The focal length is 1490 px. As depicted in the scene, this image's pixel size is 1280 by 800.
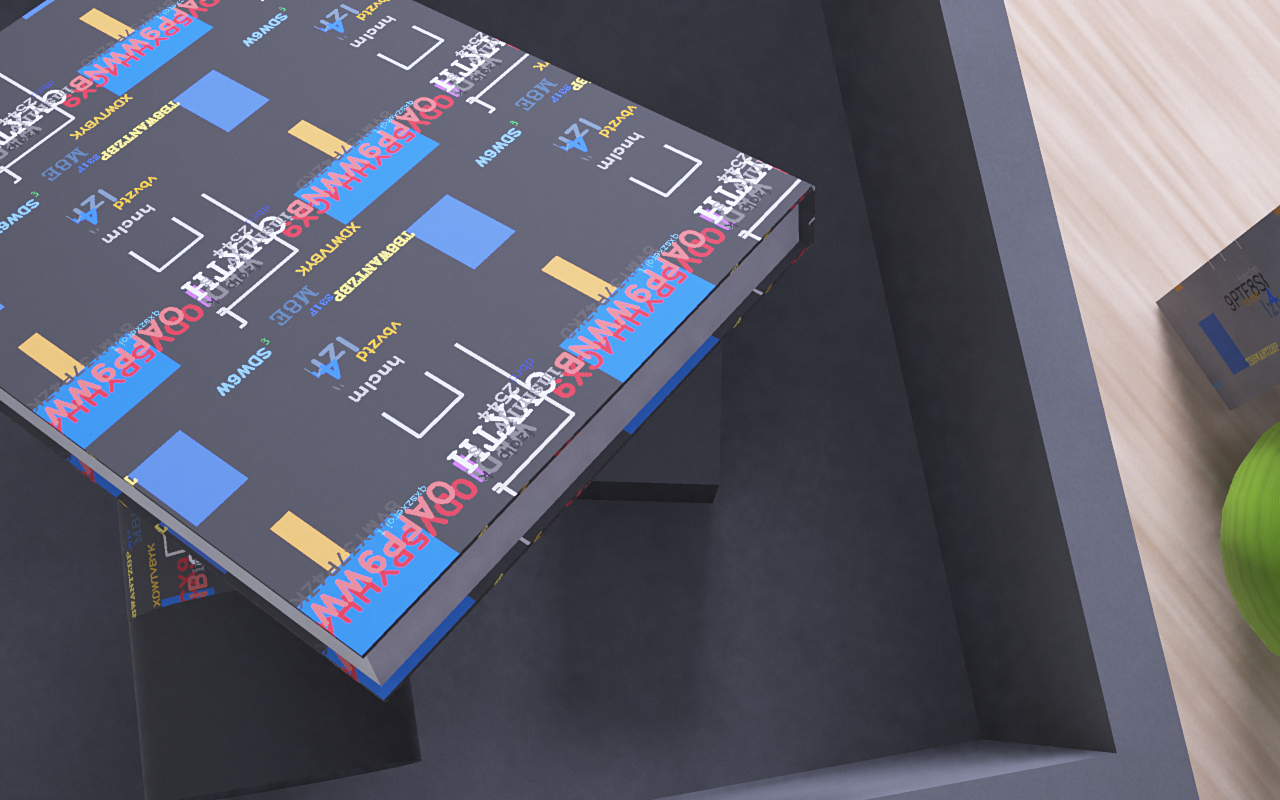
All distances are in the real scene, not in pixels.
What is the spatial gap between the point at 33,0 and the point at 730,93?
0.21 meters

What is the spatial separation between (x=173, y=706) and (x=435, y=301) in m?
0.11

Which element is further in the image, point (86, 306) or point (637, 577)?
point (637, 577)

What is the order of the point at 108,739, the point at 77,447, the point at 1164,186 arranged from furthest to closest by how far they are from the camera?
the point at 1164,186 > the point at 108,739 > the point at 77,447

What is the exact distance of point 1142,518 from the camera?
0.42 metres

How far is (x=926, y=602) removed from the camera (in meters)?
0.41

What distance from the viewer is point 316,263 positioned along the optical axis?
0.28m

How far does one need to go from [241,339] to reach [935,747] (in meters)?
0.23

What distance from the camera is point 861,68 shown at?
40.6 cm

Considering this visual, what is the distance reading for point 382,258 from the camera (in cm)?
27.6

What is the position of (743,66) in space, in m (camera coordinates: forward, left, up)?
(0.441, -0.031, 0.099)

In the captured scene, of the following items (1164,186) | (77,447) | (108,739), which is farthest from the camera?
(1164,186)

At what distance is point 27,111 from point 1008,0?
28.2cm

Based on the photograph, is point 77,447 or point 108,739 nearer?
point 77,447

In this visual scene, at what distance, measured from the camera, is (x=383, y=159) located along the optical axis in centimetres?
29.2

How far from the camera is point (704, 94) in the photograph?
1.440 ft

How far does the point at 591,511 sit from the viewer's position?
0.41 meters

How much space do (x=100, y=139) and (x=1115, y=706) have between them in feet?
0.76

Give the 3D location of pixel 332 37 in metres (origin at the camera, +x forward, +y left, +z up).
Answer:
(0.317, 0.066, 0.077)

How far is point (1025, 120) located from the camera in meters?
0.31

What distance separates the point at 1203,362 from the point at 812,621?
13.4cm

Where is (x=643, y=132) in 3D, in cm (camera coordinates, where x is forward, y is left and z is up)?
(29.0, -0.1, 5.2)
